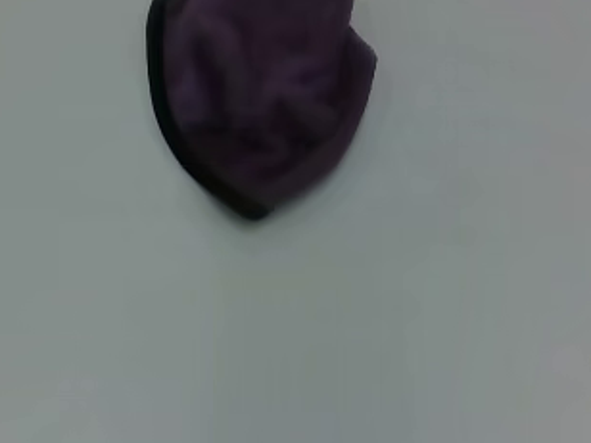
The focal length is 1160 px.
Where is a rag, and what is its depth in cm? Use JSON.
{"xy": [260, 89], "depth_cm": 58.8}
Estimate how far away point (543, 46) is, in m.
0.635
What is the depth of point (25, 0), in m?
0.634
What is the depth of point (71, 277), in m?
0.545
